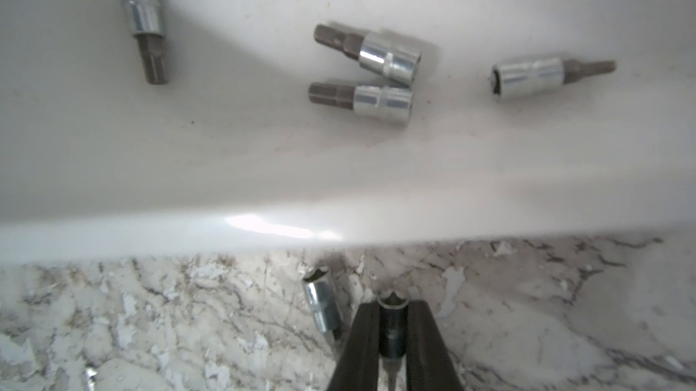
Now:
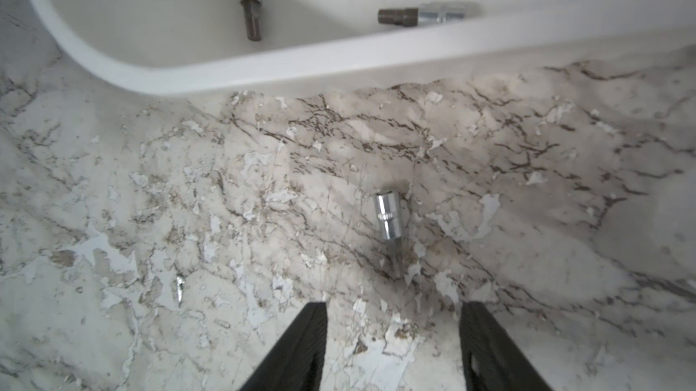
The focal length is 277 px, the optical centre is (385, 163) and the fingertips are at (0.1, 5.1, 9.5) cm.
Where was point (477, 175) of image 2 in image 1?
[439, 246]
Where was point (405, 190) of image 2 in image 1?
[356, 263]
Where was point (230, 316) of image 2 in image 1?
out of view
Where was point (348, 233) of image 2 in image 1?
[291, 313]
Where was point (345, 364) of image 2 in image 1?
out of view
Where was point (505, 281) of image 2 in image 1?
[473, 363]
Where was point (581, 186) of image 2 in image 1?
[554, 257]
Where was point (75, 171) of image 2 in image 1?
out of view
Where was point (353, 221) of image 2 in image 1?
[296, 299]
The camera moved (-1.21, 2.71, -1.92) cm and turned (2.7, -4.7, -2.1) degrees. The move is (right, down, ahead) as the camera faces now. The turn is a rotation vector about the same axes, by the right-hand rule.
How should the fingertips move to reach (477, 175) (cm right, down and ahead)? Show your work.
Match in image 1: (439, 246)
Lens distortion: small
Without the rotation = (439, 246) rotated by (-2.7, 4.7, 2.1) degrees = (461, 265)
Disparity in y = 265 - 175 = 90 px
Pixels from centre = 265 - 163 = 102 px
Depth = (focal length × move down - pixels from centre × move ahead) / disparity = (277 × 2.71 - 102 × (-1.92)) / 90 = (750.67 - (-195.84)) / 90 = 946.51 / 90 = 10.5 cm
Right of the camera = (x - centre x) × depth / focal length = (477 - 385) × 10.5 / 277 = 3.5 cm
Down from the camera = (y - centre y) × depth / focal length = (175 - 163) × 10.5 / 277 = 0.5 cm
Offset = (right, down, depth) - fingertips = (3.5, 0.5, 10.5) - (0.1, 5.1, 9.5) = (3.4, -4.6, 1.0) cm
Between the fingers? no
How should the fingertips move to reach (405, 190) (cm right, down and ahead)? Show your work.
Match in image 1: (356, 263)
Lens distortion: small
Without the rotation = (356, 263) rotated by (-2.7, 4.7, 2.1) degrees = (375, 277)
Disparity in y = 277 - 190 = 87 px
Pixels from centre = 277 - 163 = 114 px
Depth = (focal length × move down - pixels from centre × move ahead) / disparity = (277 × 2.71 - 114 × (-1.92)) / 87 = (750.67 - (-218.88)) / 87 = 969.55 / 87 = 11.1 cm
Right of the camera = (x - centre x) × depth / focal length = (405 - 385) × 11.1 / 277 = 0.8 cm
Down from the camera = (y - centre y) × depth / focal length = (190 - 163) × 11.1 / 277 = 1.1 cm
Offset = (right, down, depth) - fingertips = (0.8, 1.1, 11.1) - (0.1, 5.1, 9.5) = (0.7, -4.0, 1.6) cm
Between the fingers? no
